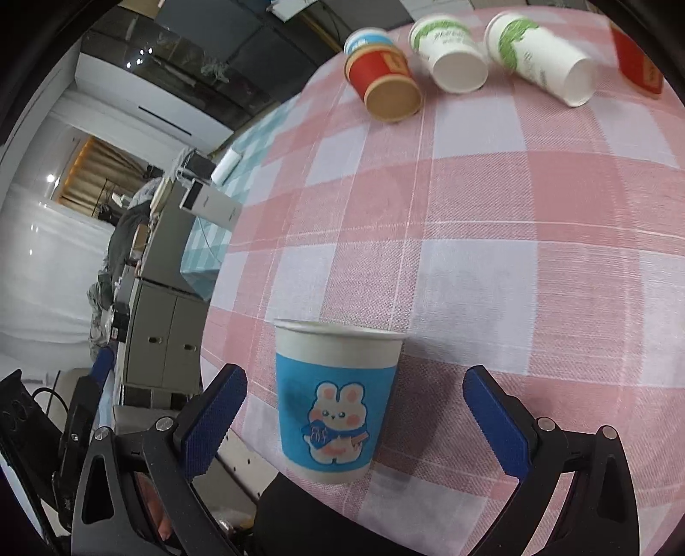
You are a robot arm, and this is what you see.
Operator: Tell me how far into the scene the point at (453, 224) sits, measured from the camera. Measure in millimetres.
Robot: About 173 millimetres.
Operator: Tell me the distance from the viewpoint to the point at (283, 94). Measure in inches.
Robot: About 69.2 inches.
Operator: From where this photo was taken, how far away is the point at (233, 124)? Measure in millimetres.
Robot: About 2501 millimetres.
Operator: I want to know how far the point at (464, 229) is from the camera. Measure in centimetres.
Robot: About 16.7 centimetres.
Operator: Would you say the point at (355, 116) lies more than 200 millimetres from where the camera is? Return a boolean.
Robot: True
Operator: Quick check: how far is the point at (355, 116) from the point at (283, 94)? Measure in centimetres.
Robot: About 223.8 centimetres.
